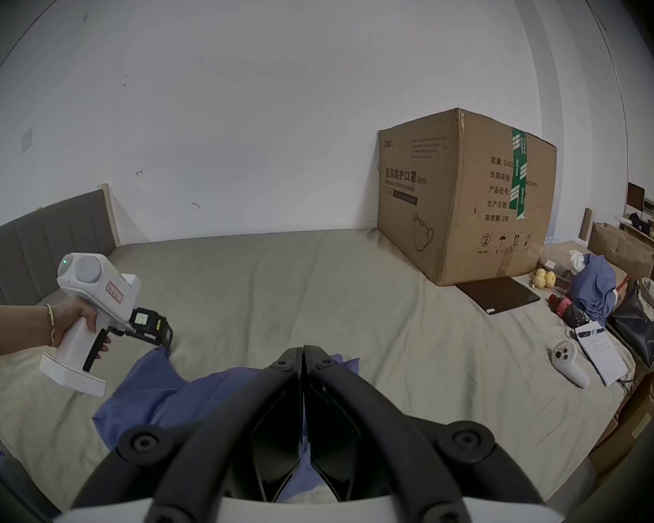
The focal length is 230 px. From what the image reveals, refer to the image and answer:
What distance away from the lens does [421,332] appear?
1.475 feet

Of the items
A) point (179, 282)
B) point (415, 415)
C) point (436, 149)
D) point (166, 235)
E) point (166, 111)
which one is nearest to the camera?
point (415, 415)

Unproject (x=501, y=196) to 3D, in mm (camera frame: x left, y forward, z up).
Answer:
(-517, 529, 180)

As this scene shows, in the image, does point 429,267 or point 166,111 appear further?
point 166,111

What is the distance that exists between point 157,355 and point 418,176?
864mm

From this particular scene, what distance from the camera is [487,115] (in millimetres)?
969

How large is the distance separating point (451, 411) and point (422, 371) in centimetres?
9.5

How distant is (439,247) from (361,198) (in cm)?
58.5

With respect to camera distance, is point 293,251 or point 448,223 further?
point 293,251

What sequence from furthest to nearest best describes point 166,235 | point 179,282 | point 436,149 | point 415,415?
point 166,235 > point 179,282 > point 436,149 > point 415,415

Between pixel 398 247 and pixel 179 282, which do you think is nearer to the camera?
pixel 179 282

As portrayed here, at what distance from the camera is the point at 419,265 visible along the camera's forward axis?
2.407 feet

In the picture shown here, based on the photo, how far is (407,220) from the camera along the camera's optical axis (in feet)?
2.679

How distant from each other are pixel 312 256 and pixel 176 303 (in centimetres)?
47.8

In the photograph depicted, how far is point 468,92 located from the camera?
903mm

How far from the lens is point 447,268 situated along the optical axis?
1.997ft

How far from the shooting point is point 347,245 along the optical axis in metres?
0.922

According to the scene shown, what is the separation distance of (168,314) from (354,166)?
98.1cm

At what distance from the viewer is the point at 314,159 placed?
3.278 ft

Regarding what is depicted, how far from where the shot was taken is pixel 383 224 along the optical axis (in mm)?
1080

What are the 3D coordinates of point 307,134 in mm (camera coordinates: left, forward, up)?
(82, 944, 587)

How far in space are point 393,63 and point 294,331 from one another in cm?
125.8

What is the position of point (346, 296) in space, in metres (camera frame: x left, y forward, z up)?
(-0.050, 0.582, -0.091)
